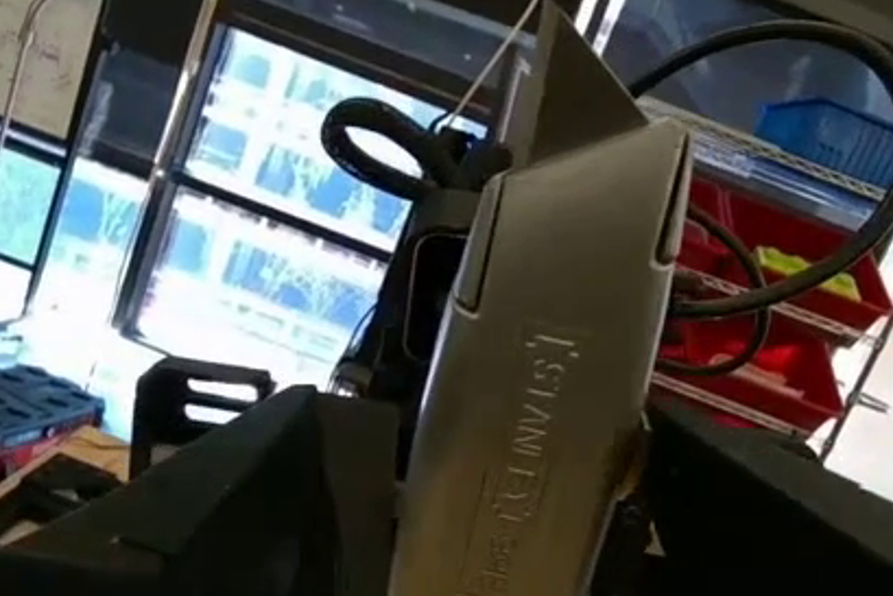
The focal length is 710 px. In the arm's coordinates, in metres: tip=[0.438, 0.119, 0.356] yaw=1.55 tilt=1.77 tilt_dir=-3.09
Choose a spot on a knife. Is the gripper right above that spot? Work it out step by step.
Knife: pixel (544, 341)
Going straight down, the gripper lands at: (436, 529)
Offset right in the picture ~ 0.004 m
Offset up in the picture ~ -0.006 m (measured in the arm's xy plane; from this camera angle, the point appears above the landing spot)
Picture right, in the arm's axes = (cos(yaw), sin(yaw)) = (cos(1.55), sin(1.55)) = (0.021, 1.000)
Picture up, in the arm's axes = (-sin(yaw), cos(yaw)) = (-1.000, 0.021)
Move = offset right * picture right + offset up * picture up = 0.004 * (0.021, 1.000) + (-0.006) * (-1.000, 0.021) = (0.006, 0.004) m
Target = tip + move = (0.438, 0.119) + (0.006, 0.004) = (0.444, 0.123) m
Distance to move = sqrt(0.006**2 + 0.004**2) = 0.007 m
Lined up (within 0.02 m)? 0.007 < 0.02, so yes
